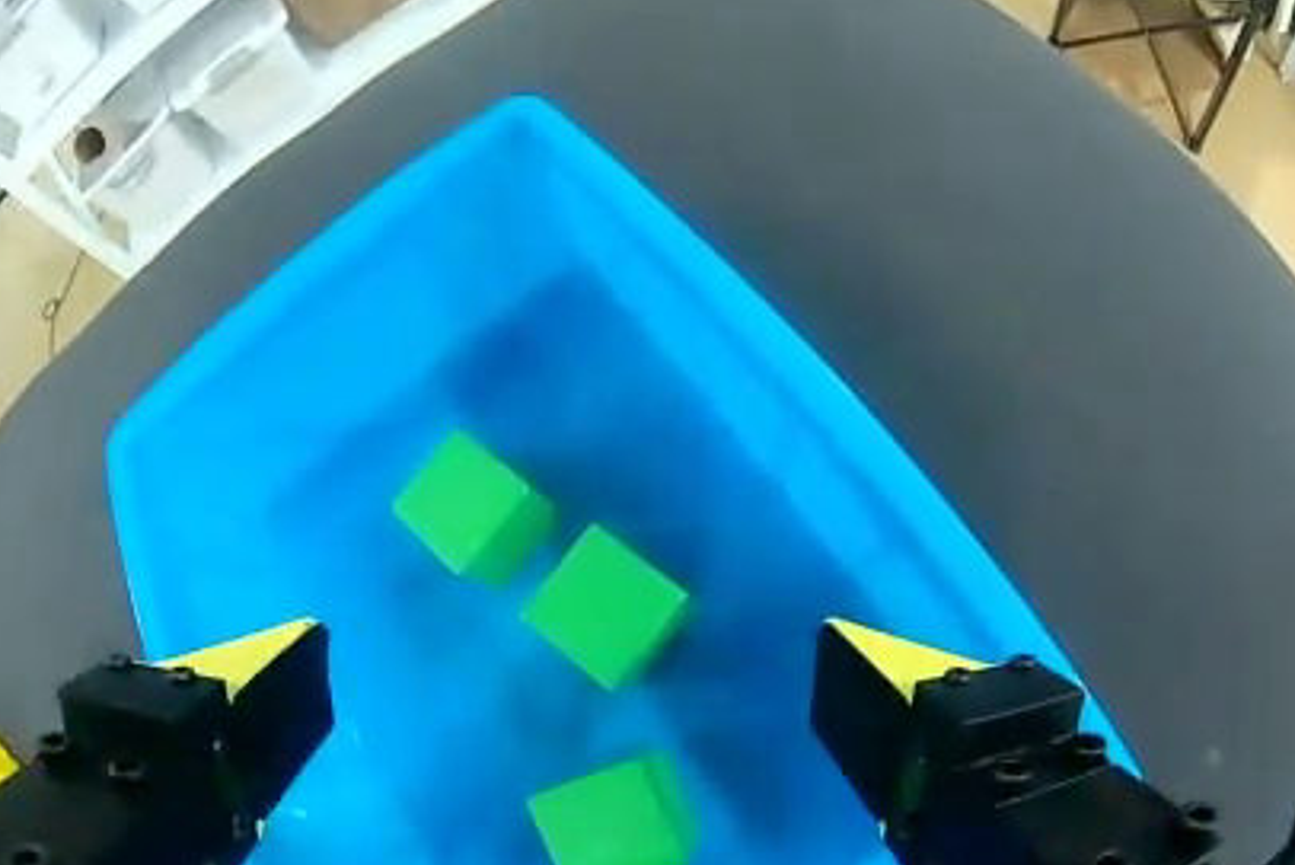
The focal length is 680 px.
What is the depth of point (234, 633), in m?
0.18
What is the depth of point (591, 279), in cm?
22.3
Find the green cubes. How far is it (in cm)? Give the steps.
Position in the image: (601, 604)
Opposite edges: (555, 570), (659, 650)
Span in the image = sqrt((659 - 555)**2 + (650 - 570)**2) = 131 px
Actual span ~ 3.1 cm
Depth = focal length * actual span / span in the image = 680 * 3.1 / 131 = 16.1 cm
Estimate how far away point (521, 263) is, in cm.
21.6
